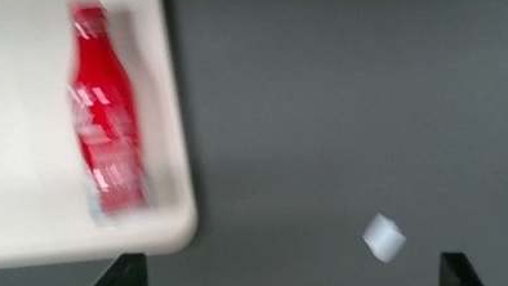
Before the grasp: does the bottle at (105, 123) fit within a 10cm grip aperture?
Yes
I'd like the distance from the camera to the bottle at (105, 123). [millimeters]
424
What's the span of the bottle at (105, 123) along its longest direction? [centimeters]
19.1
